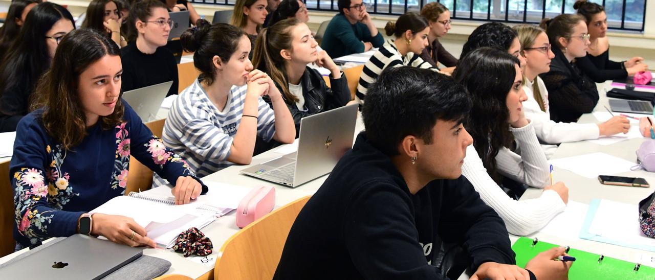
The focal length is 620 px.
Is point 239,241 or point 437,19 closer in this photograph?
point 239,241

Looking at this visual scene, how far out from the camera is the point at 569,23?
376cm

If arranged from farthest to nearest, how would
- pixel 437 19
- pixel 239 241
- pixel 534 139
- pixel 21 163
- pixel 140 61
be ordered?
pixel 437 19 > pixel 140 61 > pixel 534 139 > pixel 21 163 > pixel 239 241

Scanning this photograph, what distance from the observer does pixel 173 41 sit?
4.91 meters

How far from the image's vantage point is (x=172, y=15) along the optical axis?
5.13 m

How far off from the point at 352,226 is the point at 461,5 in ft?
19.5

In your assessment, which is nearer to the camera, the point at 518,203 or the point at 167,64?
the point at 518,203

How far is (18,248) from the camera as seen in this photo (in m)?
1.87

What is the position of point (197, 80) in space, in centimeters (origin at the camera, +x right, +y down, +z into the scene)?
(-53, -24, 252)

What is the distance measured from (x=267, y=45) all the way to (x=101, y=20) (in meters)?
1.77

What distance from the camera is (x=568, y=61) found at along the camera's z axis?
148 inches

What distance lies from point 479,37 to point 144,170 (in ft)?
5.94

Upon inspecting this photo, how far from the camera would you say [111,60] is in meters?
1.83

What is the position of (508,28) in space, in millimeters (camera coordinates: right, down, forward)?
(912, -561, 3131)

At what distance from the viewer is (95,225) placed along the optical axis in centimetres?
158

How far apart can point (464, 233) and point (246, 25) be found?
12.2 ft

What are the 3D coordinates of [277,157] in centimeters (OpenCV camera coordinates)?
(-20, 7, 247)

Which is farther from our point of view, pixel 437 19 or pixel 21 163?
pixel 437 19

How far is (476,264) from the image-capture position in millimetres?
1448

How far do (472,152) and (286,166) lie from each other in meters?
0.76

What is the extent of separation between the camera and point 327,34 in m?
5.95

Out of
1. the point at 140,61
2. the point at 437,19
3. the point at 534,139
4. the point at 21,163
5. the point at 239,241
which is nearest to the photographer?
the point at 239,241

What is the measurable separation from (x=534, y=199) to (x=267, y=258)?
0.87 m
